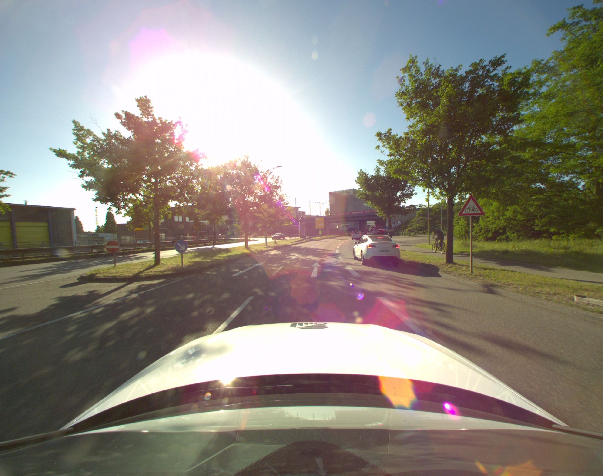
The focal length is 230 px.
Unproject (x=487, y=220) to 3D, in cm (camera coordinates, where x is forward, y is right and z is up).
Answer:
(1987, 1596, 143)

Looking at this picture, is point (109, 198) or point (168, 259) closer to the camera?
point (109, 198)

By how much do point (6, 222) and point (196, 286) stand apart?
3221 centimetres

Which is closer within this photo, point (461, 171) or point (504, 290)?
point (504, 290)

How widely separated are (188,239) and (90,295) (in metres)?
30.4

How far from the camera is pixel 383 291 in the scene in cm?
630

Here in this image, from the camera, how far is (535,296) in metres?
5.18

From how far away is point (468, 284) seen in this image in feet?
23.2

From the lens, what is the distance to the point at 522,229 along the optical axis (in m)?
18.7

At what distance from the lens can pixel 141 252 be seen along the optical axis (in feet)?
69.2

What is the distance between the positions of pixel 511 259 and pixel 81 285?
58.5ft

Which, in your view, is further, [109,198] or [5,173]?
[5,173]

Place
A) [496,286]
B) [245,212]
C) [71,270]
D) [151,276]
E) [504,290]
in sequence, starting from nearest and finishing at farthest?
1. [504,290]
2. [496,286]
3. [151,276]
4. [71,270]
5. [245,212]

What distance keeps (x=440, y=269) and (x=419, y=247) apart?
1516 cm

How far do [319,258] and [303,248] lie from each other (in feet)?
34.9

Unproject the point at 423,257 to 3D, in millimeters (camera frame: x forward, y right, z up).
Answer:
(13559, 7083, -1220)

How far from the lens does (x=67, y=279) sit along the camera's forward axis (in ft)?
29.0

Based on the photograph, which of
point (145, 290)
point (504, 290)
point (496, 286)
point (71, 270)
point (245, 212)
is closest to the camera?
point (504, 290)

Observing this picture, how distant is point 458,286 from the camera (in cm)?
678

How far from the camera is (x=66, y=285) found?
785cm

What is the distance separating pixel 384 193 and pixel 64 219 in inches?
1556

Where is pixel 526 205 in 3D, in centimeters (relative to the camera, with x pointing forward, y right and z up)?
(1529, 1496, 209)

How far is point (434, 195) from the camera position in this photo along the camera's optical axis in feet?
35.4
